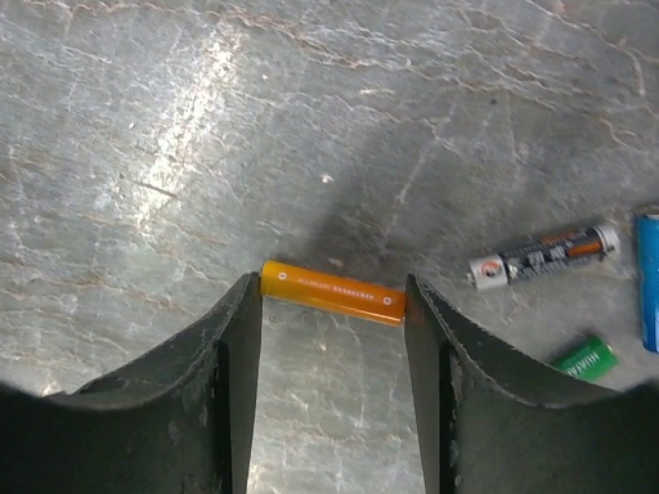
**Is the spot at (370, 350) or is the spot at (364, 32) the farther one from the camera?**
the spot at (370, 350)

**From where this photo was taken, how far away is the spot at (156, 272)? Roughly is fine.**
about 0.16 metres

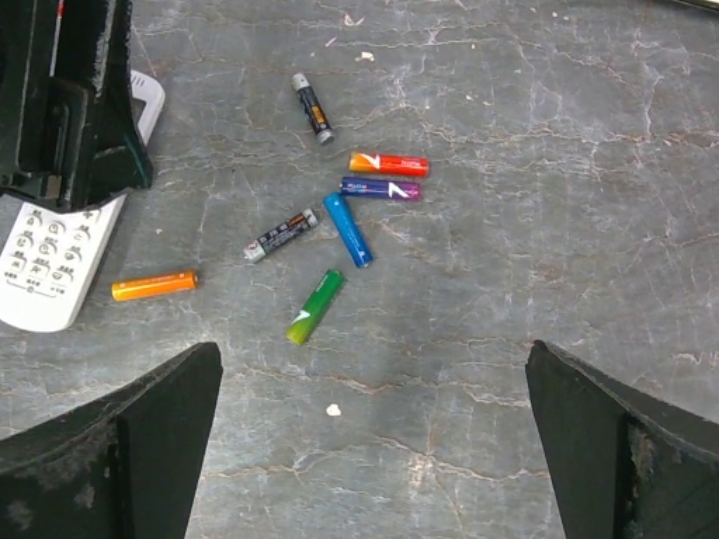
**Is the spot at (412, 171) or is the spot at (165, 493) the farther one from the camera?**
the spot at (412, 171)

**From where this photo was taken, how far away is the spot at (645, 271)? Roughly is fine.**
about 0.30 metres

